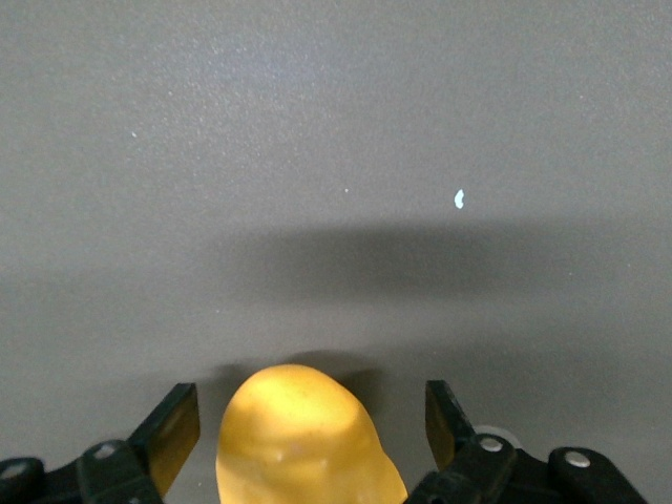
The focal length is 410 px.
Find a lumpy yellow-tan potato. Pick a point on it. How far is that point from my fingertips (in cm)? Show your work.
Where the fingertips would meet: pixel (313, 410), depth ~ 16.4 cm
Lumpy yellow-tan potato: pixel (299, 443), depth ~ 13.3 cm
Ahead = object depth - fingertip depth = 13.3 - 16.4 = -3.1 cm
Right of the fingertips ~ -0.3 cm
Down from the fingertips ~ -0.1 cm
Total distance = sqrt(ahead**2 + right**2 + down**2) = sqrt((-3.1)**2 + (-0.3)**2 + (-0.1)**2) = 3.1 cm
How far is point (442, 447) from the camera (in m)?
0.13
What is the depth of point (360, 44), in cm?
15.2
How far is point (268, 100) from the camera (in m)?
0.15
